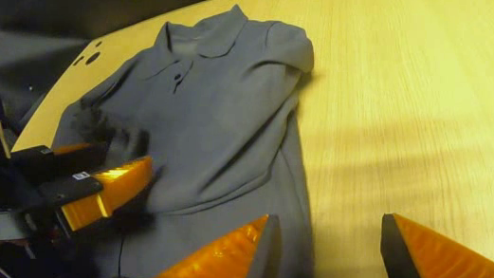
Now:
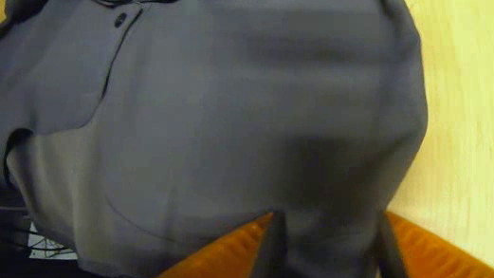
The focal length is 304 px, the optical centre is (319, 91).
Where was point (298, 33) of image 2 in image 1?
hidden
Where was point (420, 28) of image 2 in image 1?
[326, 239]
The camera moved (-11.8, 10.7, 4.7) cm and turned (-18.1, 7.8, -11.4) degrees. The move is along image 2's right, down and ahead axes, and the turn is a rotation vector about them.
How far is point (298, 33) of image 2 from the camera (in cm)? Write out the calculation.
Match in image 1: hidden, so can't triangulate
Estimated depth ≈ 19.3 cm
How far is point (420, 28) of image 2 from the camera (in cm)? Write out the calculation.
Match in image 1: (326, 239)
Lens distortion: too large to triangulate
Estimated depth ≈ 20.3 cm
